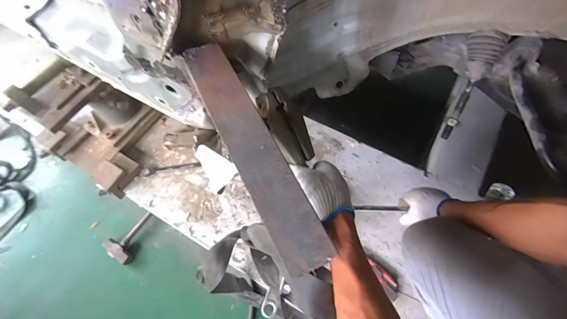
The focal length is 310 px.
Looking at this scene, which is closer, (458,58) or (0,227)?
(458,58)

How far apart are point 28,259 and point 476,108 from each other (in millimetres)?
1915

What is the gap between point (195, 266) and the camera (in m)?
1.322

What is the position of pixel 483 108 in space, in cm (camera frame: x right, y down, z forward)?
(65.0, -16.4, 100.2)

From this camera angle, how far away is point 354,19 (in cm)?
51.2

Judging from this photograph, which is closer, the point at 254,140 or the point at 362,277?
the point at 254,140

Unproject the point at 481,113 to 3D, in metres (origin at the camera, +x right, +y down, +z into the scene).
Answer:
(0.645, -0.150, 1.003)

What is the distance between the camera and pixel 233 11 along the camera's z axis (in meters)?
0.353

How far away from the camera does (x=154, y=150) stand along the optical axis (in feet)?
3.189

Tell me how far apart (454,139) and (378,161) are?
279 mm

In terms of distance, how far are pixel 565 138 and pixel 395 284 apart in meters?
0.466

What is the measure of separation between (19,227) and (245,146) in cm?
172.3

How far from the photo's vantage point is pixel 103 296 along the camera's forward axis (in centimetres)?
123.8

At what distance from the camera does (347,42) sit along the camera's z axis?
54.8 centimetres

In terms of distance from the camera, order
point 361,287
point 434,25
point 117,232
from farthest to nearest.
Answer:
1. point 117,232
2. point 434,25
3. point 361,287

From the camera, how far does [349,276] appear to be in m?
0.361

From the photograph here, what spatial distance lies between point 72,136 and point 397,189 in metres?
1.013

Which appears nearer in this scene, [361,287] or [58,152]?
[361,287]

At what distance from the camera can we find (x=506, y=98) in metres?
0.625

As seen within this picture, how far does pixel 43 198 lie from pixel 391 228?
1644 millimetres

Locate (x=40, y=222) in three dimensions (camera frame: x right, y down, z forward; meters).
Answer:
(-1.166, 0.302, 1.482)

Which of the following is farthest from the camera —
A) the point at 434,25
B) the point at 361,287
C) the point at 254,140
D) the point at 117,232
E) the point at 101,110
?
the point at 117,232

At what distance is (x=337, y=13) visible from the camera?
0.503 metres
